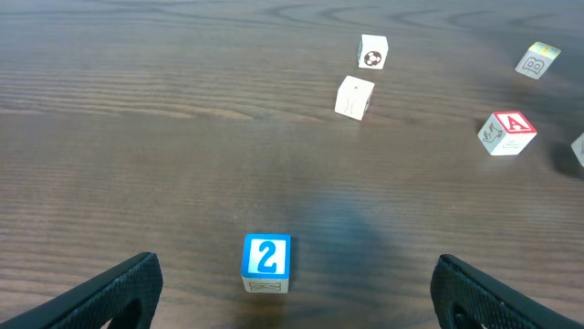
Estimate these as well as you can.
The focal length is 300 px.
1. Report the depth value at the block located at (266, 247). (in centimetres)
19.0
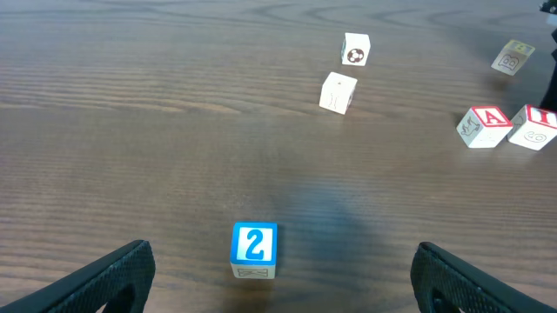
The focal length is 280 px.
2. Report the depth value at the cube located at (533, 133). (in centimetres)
27.5
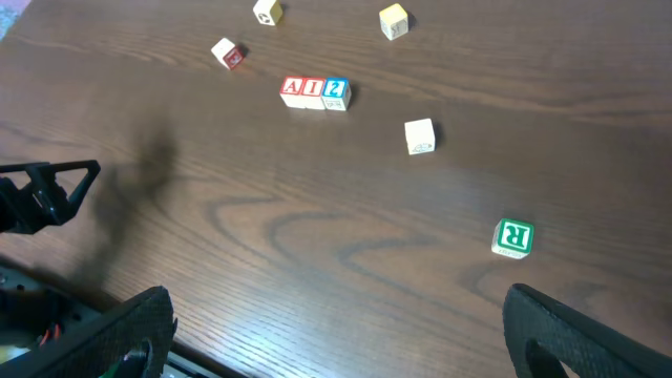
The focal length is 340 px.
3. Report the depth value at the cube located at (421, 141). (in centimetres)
39.1
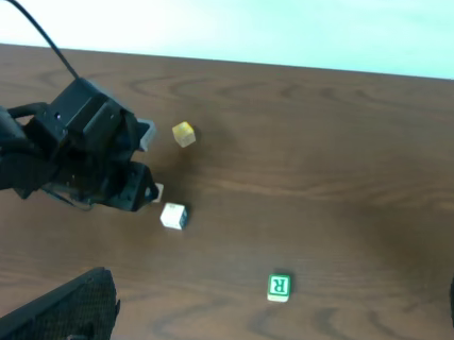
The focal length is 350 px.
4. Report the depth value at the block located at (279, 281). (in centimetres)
49.5
